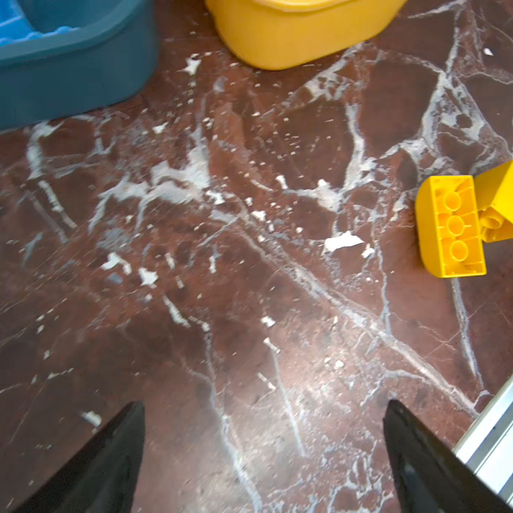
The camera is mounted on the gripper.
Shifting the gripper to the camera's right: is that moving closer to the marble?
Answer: no
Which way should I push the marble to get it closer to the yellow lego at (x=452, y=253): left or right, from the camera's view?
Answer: right
